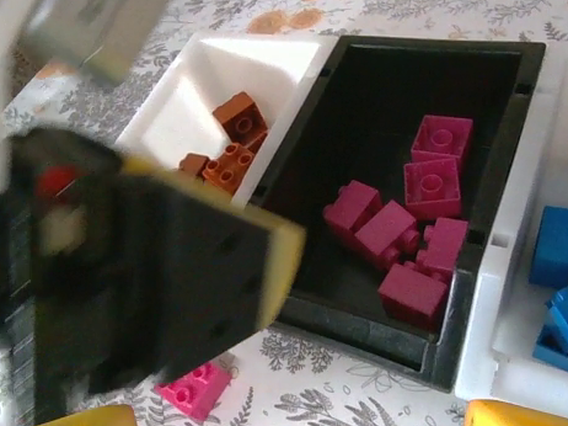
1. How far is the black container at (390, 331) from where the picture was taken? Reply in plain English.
Estimated at 22.9 centimetres.
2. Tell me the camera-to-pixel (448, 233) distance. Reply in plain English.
Looks like 25.8 centimetres.
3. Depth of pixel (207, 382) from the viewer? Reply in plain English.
Close to 27.1 centimetres.
